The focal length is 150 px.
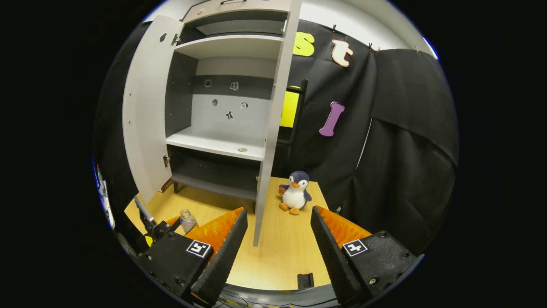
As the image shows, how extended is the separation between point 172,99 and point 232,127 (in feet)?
1.287

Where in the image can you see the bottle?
(188, 220)

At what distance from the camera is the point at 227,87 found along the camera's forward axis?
653 millimetres

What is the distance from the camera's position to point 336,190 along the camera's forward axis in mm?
1253

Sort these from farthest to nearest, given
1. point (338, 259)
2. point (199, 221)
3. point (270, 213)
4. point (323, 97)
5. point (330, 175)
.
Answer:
point (330, 175) → point (323, 97) → point (270, 213) → point (199, 221) → point (338, 259)

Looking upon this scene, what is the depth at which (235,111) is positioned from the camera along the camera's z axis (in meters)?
0.714

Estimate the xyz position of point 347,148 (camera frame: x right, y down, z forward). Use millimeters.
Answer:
(606, -60, 1087)

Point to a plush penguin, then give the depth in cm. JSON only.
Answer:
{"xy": [294, 192], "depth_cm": 66.0}

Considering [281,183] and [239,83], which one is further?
[281,183]

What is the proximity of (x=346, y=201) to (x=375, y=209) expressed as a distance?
1.239 ft

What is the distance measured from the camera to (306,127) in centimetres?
101.5

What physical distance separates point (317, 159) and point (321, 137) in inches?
8.21

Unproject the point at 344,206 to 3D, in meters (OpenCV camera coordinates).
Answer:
(0.683, 0.569, 1.198)

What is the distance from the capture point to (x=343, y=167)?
3.800 feet

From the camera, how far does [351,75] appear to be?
2.691 ft

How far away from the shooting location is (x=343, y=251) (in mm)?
61

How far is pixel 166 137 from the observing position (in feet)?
1.873

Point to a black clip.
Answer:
(305, 279)

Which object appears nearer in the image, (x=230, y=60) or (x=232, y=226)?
(x=232, y=226)

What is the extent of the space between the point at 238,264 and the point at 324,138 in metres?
1.051
